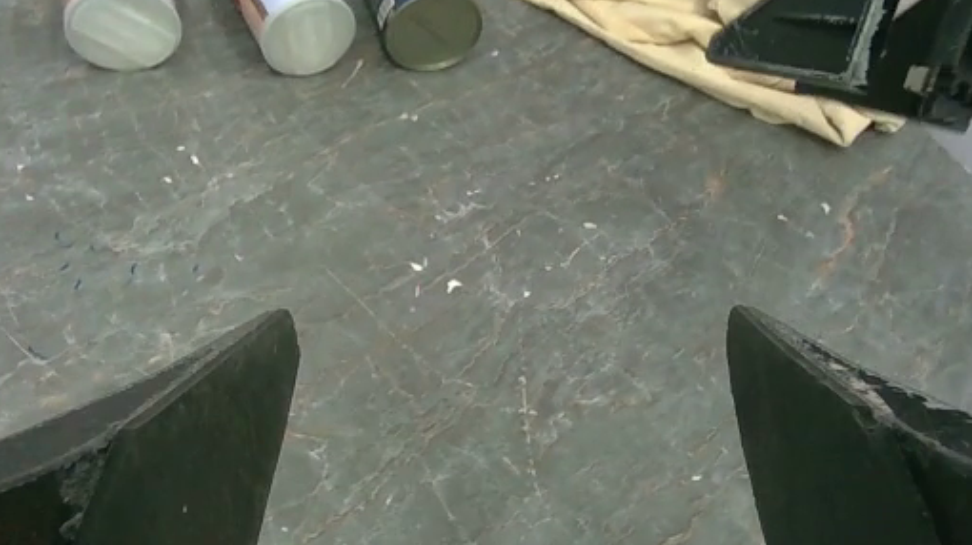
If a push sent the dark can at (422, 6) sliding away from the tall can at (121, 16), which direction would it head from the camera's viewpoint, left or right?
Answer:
right
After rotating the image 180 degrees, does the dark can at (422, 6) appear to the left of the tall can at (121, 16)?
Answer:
yes
